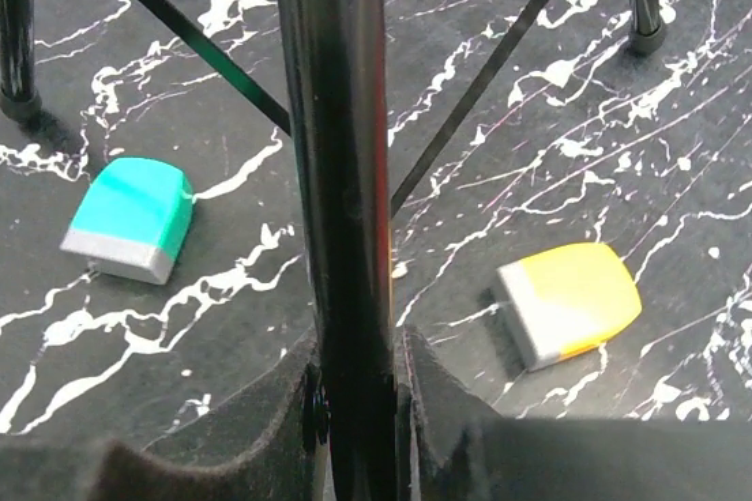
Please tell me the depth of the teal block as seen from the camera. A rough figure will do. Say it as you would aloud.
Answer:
Twenty-five centimetres.
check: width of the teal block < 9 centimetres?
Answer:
Yes.
